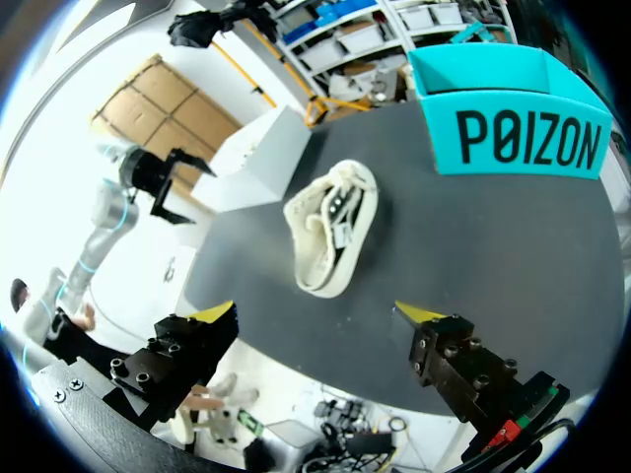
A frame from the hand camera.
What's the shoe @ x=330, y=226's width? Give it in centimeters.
13.7
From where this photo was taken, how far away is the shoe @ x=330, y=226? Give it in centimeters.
29.4
